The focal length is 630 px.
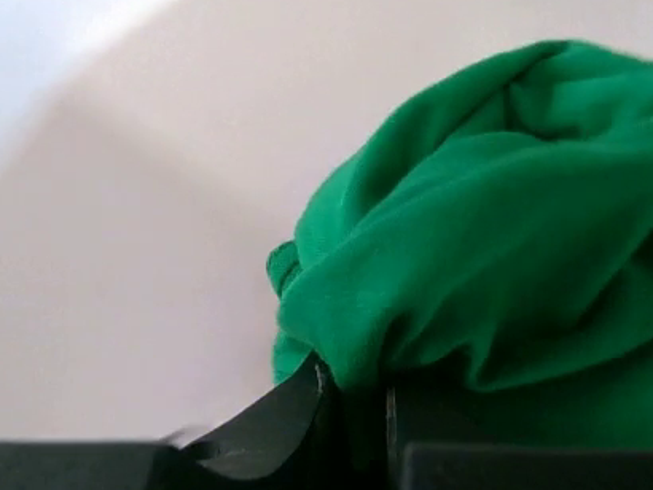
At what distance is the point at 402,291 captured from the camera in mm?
103

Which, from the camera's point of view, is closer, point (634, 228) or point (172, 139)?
point (634, 228)

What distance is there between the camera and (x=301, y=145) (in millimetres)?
770

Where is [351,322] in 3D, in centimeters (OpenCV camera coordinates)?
(0.4, 1.3, 10.6)

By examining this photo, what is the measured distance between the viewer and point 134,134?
90.9 cm

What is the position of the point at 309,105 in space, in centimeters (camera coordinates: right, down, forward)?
(-1.7, -15.4, 70.1)

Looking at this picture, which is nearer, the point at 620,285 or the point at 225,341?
the point at 620,285

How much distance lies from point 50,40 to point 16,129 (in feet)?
0.42

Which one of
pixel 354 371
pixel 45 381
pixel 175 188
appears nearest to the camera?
pixel 354 371

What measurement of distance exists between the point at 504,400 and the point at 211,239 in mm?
901

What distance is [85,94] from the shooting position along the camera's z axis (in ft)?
2.85

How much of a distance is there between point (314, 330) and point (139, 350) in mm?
847

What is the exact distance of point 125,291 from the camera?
897 mm

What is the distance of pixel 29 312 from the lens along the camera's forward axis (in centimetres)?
81.8

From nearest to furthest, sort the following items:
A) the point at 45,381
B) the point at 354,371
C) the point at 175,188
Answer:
the point at 354,371 → the point at 45,381 → the point at 175,188

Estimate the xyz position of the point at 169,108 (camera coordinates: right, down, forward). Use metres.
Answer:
(-0.197, -0.172, 0.819)

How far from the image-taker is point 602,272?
0.11m

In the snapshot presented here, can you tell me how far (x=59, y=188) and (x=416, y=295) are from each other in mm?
832

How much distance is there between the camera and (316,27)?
0.61 meters

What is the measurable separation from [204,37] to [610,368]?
0.65m

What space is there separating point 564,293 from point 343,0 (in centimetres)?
51.7

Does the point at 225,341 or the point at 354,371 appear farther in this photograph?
the point at 225,341

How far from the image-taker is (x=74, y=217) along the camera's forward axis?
860 mm
